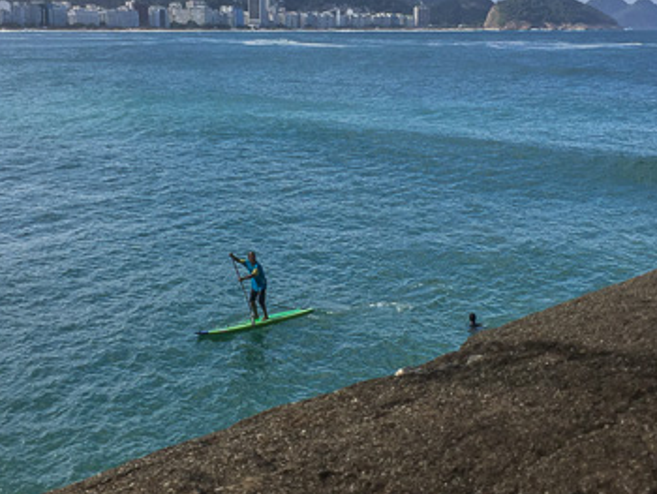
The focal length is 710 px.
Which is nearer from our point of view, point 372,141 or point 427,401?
point 427,401

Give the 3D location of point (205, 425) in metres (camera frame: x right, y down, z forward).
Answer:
(-2.58, 3.73, 14.85)

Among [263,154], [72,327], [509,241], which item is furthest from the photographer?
[263,154]

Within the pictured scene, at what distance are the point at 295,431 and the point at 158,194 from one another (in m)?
25.1

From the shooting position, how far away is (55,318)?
1948cm

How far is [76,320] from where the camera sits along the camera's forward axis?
763 inches

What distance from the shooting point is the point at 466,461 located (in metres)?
8.27

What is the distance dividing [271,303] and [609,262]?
11811mm

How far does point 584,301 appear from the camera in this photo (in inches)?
582

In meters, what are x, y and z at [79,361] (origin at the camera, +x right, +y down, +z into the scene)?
(-6.07, 2.78, 17.21)

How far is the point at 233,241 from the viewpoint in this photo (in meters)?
26.3

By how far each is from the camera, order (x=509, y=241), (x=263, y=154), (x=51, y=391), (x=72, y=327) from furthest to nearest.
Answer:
(x=263, y=154) → (x=509, y=241) → (x=72, y=327) → (x=51, y=391)

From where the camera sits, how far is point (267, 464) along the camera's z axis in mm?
8828

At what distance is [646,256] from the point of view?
2497 cm

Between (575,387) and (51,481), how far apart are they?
9.33m

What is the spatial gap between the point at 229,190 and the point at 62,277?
12.6 m

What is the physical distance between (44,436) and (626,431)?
1110 cm

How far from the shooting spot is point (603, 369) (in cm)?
1035

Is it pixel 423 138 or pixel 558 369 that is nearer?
pixel 558 369

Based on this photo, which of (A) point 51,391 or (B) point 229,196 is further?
(B) point 229,196

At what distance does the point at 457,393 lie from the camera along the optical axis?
1031 centimetres

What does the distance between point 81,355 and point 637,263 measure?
58.9 feet

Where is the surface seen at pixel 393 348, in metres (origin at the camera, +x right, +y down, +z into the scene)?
(1.60, 2.52, 17.76)
